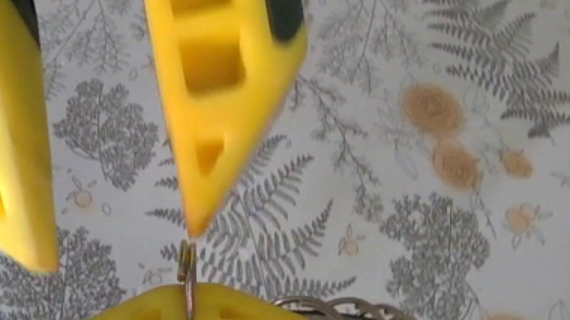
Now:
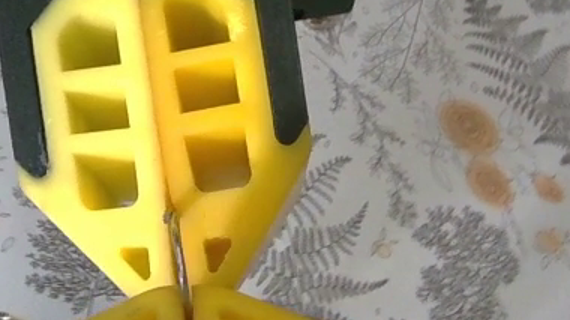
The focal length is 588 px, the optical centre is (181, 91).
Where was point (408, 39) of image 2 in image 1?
[367, 26]
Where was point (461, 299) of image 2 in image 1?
[432, 289]
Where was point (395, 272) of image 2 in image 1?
[363, 269]
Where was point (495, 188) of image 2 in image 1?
[462, 170]
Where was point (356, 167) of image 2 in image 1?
[319, 165]
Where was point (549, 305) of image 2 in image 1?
[522, 285]
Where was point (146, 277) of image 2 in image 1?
moved
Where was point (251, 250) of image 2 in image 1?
moved
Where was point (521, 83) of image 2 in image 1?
[484, 58]
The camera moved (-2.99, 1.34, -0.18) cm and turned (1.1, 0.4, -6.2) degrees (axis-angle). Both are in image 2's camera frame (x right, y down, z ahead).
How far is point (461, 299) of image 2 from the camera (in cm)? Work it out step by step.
In image 1: (432, 289)
Lens distortion: small
With the camera's turn undone = (432, 289) rotated by (-1.1, -0.4, 6.2) degrees = (405, 327)
Disparity in x = 405 - 461 = -56 px
Pixels from centre = 405 - 181 = 224 px
Depth = (focal length * move right - pixels from centre * move ahead) / disparity = (588 * (-2.99) - 224 * (-0.18)) / (-56) = (-1758.12 - (-40.32)) / (-56) = -1717.8 / (-56) = 30.7 cm
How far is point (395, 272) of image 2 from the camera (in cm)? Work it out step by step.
In image 1: (363, 269)
Lens distortion: small
With the camera's turn undone = (363, 269) rotated by (-1.1, -0.4, 6.2) degrees = (339, 300)
Disparity in x = 339 - 395 = -56 px
Pixels from centre = 339 - 181 = 158 px
Depth = (focal length * move right - pixels from centre * move ahead) / disparity = (588 * (-2.99) - 158 * (-0.18)) / (-56) = (-1758.12 - (-28.44)) / (-56) = -1729.68 / (-56) = 30.9 cm
